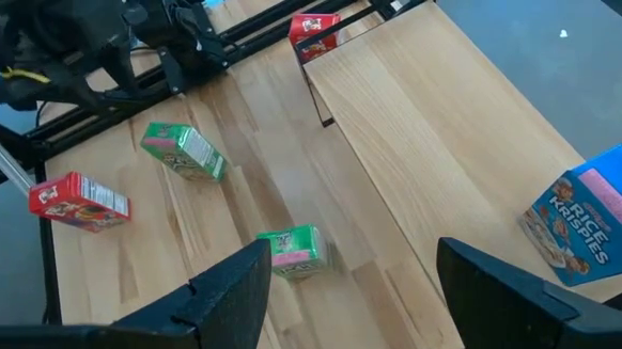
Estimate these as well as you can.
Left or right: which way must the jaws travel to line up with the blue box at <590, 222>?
right
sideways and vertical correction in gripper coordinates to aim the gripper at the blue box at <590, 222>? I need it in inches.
right 6.6 in; down 1.7 in
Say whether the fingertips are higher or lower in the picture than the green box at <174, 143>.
lower
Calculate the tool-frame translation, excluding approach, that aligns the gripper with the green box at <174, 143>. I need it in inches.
left 8.7 in; down 1.9 in
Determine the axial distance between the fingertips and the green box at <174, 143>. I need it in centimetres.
approx. 38.0 cm
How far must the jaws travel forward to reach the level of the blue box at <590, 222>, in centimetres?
approx. 11.4 cm
